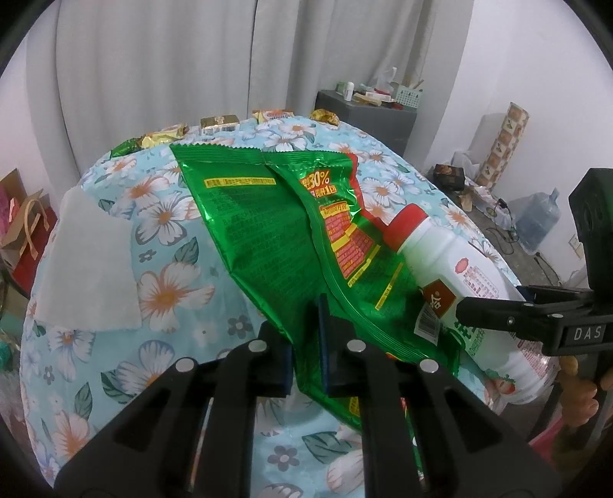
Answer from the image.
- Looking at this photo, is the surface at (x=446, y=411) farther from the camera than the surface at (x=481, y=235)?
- no
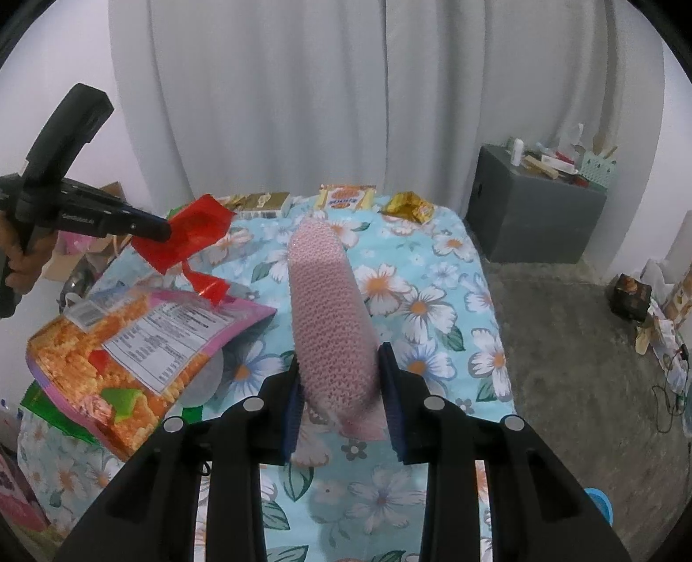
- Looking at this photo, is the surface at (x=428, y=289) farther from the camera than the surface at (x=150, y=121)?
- no
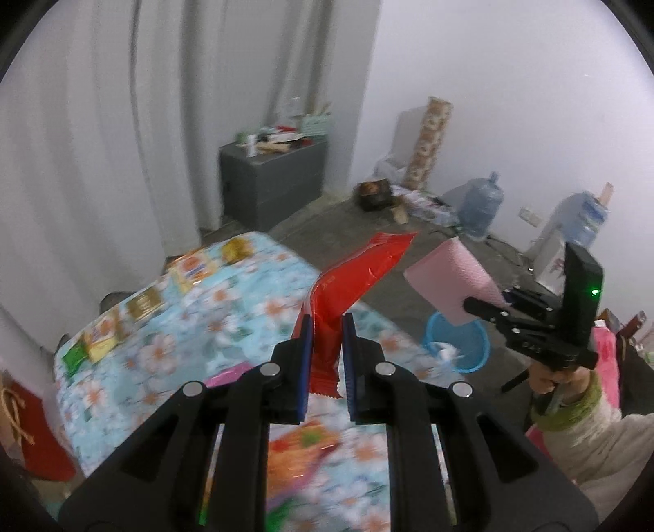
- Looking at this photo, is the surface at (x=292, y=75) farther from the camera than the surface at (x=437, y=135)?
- no
